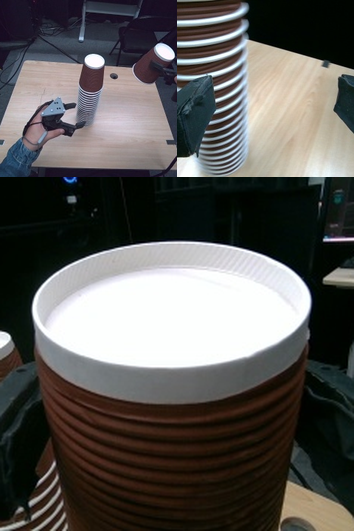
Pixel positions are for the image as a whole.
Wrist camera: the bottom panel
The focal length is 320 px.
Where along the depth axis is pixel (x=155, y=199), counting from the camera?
163.0 cm

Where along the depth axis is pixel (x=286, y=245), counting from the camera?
178.9 cm

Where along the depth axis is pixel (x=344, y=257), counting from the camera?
176.5 cm

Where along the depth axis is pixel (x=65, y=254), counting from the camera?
145.6 cm

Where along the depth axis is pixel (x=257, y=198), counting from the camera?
192.9 cm

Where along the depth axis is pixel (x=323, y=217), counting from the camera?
172.4 cm

